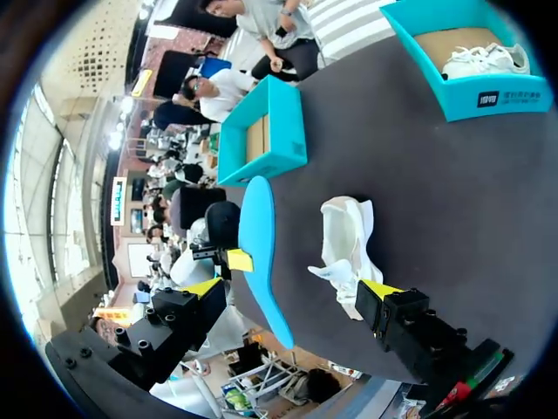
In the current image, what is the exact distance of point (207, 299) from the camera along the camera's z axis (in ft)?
0.273

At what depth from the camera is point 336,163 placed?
46.4 cm

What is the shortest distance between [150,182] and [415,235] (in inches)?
267.93

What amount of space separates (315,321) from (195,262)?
1.306ft

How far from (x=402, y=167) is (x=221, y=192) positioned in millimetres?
1977

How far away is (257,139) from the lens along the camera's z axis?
736mm

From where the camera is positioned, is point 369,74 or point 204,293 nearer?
point 204,293

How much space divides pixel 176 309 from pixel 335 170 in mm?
469

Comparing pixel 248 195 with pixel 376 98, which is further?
pixel 376 98

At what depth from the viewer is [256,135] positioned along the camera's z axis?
2.425ft

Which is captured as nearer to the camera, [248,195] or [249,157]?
[248,195]

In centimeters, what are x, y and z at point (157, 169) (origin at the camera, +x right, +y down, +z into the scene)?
(-385.5, -129.6, 415.4)

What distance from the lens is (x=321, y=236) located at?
1.649 ft

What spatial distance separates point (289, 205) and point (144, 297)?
3.644 metres

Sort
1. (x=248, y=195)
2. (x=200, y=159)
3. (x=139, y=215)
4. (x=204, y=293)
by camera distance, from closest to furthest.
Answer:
(x=204, y=293) < (x=248, y=195) < (x=200, y=159) < (x=139, y=215)

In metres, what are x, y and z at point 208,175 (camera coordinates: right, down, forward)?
(-1.536, -0.742, 3.131)

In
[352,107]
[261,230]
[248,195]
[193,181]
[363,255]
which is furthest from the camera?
[193,181]

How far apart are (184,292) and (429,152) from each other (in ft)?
1.430

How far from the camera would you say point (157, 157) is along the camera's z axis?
13.927ft

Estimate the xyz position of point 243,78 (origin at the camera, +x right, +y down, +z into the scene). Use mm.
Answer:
(-390, -1115, 1171)

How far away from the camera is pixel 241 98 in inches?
51.35

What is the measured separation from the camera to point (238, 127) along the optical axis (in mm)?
768

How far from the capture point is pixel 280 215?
63.1 centimetres
